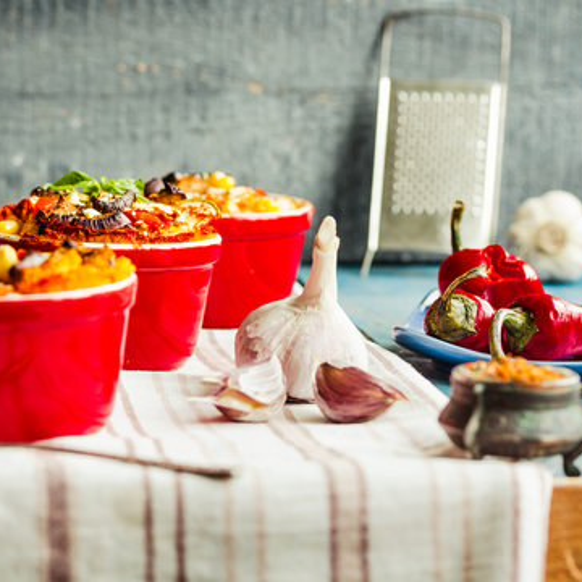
Estimate depth: the red ceramic ramekin @ 2,362. (Unit: centimeters) A rough figure will do. Answer in JSON.
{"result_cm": 58}

Using depth, how far is the red ceramic ramekin @ 2,362 from the small metal bowl @ 519,416 (centimeters)? A rough figure will do. Answer in JSON.
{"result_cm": 17}

please estimate depth for the small metal bowl @ 519,416
(Unit: centimeters) A rough figure will do. Answer in JSON.
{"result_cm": 56}

